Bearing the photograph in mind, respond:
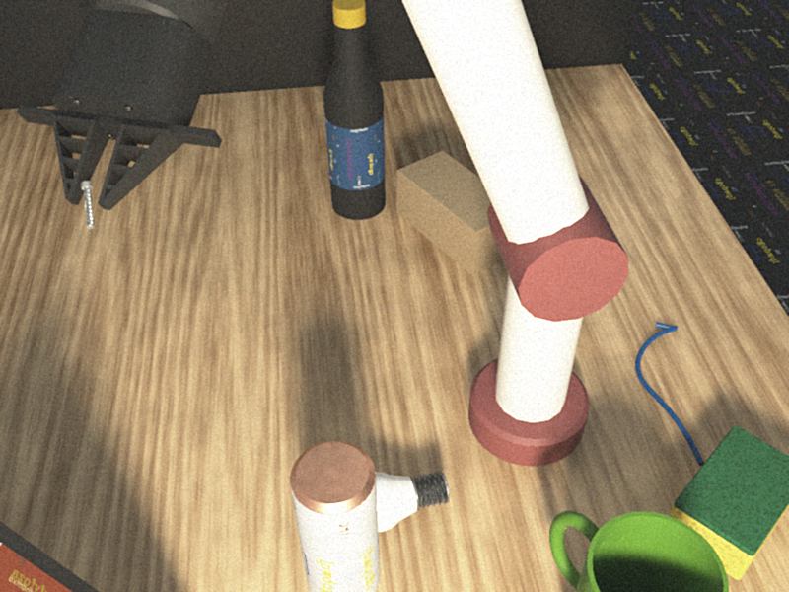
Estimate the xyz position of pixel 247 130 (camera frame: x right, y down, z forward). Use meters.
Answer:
(-0.184, -0.206, 1.029)

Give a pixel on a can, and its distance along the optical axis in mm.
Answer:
[337, 517], 495 mm

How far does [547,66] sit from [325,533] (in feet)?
2.674

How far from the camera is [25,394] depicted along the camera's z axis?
2.388ft

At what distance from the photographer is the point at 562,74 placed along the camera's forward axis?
3.679ft

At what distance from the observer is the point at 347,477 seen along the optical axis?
506 mm

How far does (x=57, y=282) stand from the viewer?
2.728 ft

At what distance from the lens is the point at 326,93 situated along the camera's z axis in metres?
0.812

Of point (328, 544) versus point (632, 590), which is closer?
point (328, 544)

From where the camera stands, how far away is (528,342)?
597 mm

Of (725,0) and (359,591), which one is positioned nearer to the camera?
(359,591)

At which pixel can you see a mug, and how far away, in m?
(639, 555), 0.545 m

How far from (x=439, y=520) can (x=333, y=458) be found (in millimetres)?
156

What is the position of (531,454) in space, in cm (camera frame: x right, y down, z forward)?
(10.8, 12.5, 65.3)

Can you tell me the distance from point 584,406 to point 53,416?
0.448 metres

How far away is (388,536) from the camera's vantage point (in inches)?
24.61

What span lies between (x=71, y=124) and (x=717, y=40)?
2.767m

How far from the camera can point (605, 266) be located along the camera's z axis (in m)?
0.531

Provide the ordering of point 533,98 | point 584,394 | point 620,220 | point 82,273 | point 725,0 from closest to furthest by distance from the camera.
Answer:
point 533,98 → point 584,394 → point 82,273 → point 620,220 → point 725,0
